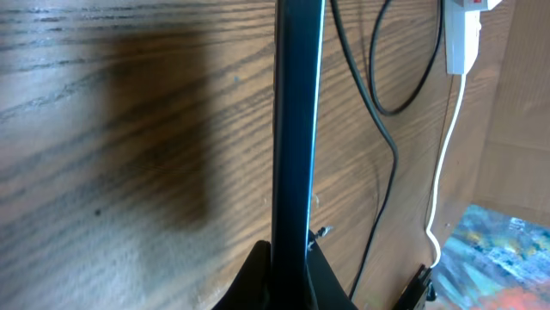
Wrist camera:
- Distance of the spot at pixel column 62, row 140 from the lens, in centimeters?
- 11.2 centimeters, roughly.
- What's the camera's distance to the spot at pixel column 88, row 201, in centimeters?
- I'd say 12.4 centimeters.
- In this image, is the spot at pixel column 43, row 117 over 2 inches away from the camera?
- yes
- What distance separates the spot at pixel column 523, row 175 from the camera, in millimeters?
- Close to 749 millimeters.
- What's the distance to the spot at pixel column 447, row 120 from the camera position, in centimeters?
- 47.8 centimeters from the camera.
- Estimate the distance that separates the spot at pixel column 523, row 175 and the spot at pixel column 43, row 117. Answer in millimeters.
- The distance is about 998 millimeters.
